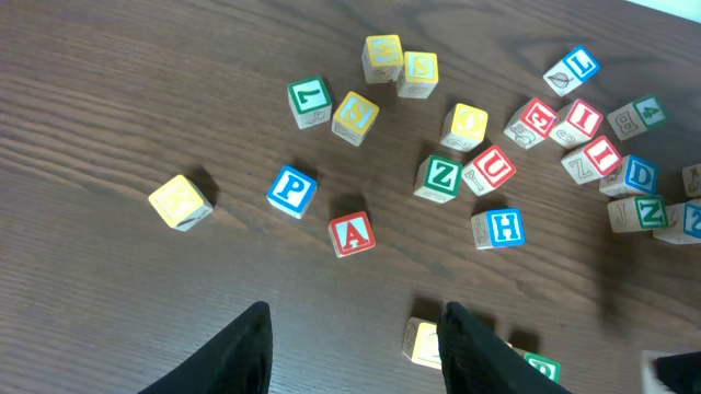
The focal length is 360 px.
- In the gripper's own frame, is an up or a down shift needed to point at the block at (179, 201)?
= down
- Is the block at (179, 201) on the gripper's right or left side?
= left
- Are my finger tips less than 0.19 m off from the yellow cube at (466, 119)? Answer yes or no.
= no
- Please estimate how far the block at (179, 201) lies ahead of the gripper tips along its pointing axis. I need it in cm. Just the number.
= 16.7
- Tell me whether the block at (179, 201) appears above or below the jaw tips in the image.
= above
